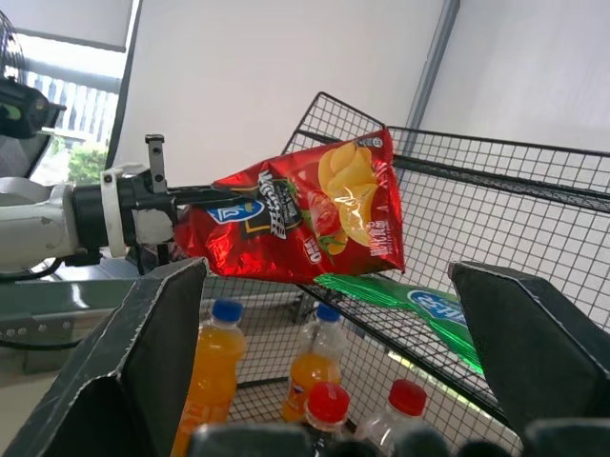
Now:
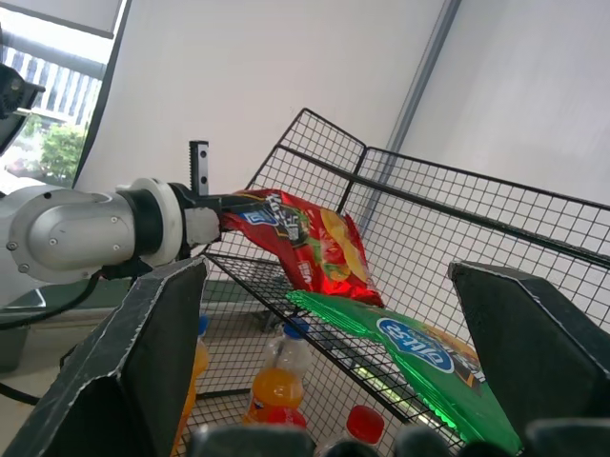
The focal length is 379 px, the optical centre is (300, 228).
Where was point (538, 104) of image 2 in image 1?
[562, 57]
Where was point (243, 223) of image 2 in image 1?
moved
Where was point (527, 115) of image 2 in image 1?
[551, 71]
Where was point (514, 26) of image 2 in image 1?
out of view
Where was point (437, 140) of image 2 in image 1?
[456, 109]
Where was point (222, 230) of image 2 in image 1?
moved
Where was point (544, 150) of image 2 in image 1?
[573, 106]
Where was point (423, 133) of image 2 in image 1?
[441, 104]
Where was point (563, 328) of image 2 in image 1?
on the gripper
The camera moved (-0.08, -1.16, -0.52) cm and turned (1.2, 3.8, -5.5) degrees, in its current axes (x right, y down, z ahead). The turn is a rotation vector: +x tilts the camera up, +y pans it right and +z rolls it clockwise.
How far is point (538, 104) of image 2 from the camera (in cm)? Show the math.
Match in image 1: (562, 57)
Lens distortion: small
Corrected for the turn = (562, 57) rotated by (-1.2, -3.8, 5.5) degrees = (538, 97)
Disparity in y = 97 - 104 = -7 px, too small to triangulate
Depth ≈ 72.6 cm
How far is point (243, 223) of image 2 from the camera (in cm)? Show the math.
Match in image 1: it moved, so can't triangulate
Depth ≈ 33.0 cm
